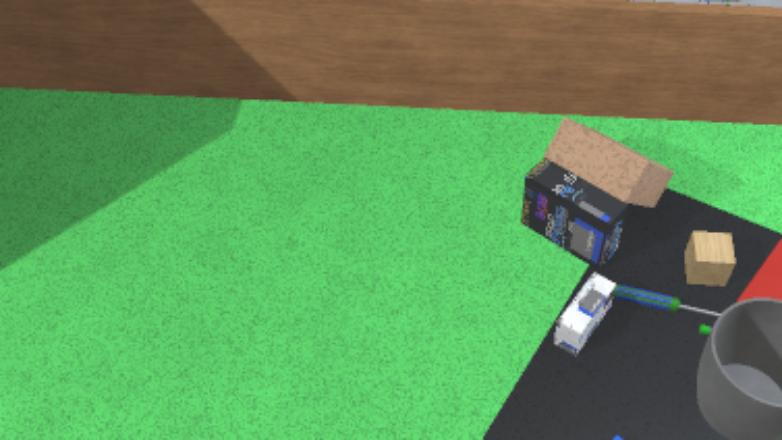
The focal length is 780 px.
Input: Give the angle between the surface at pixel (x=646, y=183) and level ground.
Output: approx. 89 deg
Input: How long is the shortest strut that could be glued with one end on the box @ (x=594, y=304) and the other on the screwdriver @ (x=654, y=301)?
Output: approx. 1.0 cm
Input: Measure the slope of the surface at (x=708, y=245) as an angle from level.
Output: approx. 0 deg
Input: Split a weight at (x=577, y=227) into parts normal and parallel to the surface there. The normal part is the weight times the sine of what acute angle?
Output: approx. 0 deg
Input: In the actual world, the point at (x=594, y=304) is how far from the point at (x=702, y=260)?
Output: approx. 14.0 cm
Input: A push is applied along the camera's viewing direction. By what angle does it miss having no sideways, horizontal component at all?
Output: approx. 41 deg
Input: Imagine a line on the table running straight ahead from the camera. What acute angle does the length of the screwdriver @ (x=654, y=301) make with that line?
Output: approx. 66 deg
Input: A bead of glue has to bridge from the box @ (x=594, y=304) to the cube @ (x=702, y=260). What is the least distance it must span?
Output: approx. 9.8 cm
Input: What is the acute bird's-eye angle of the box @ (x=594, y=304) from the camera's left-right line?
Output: approx. 52 deg
